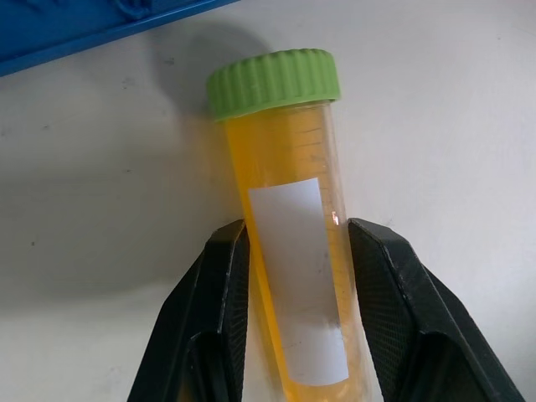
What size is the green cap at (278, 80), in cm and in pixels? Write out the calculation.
Physical size ≈ 3.6 cm
Endpoints: (208, 93), (336, 70)
Apparent size = sqrt((336 - 208)^2 + (93 - 70)^2) = 130 px
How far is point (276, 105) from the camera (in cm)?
8.2
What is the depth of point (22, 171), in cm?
8.9
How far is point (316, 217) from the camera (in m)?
0.091
